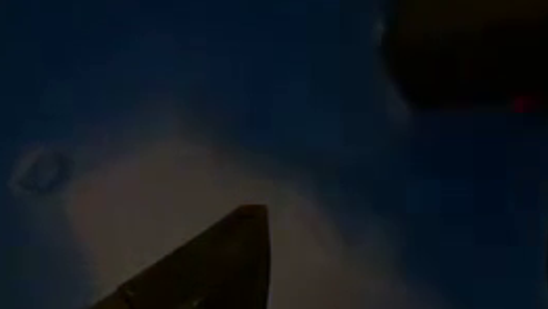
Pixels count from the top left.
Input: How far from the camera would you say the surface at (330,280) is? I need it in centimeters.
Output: around 22.8 cm
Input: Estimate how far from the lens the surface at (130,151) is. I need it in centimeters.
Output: around 26.8 cm
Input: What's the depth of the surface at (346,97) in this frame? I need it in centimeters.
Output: around 26.5 cm
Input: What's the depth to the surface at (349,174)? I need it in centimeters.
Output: around 24.8 cm
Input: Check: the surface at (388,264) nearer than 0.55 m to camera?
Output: yes
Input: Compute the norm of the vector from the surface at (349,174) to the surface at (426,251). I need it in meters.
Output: around 0.041 m
